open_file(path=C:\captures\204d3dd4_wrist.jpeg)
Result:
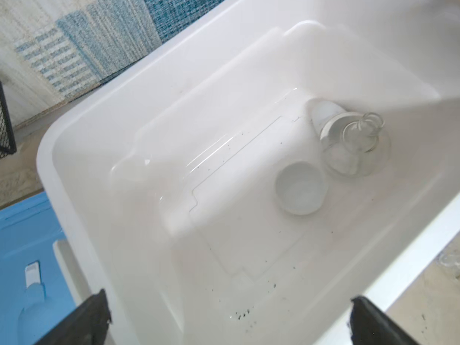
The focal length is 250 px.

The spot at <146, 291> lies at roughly 187 millimetres from the camera.
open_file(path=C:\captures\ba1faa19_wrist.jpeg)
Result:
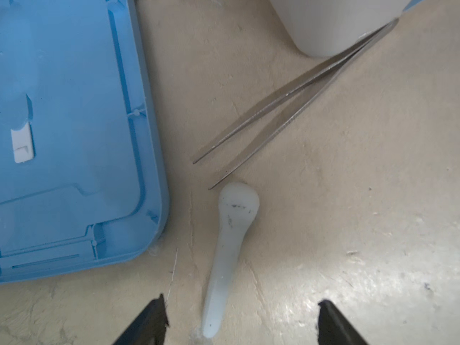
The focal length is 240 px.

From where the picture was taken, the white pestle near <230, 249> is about 146 millimetres away.
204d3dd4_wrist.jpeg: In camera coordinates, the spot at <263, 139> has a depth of 360 millimetres.
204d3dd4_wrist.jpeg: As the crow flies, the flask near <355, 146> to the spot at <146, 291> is 251 millimetres.
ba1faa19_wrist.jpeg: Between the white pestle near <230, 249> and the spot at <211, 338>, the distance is 70 millimetres.
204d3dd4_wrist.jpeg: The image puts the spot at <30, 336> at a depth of 306 millimetres.
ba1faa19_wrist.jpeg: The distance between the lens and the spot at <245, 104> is 158 millimetres.
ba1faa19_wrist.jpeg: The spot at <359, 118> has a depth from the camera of 139 millimetres.
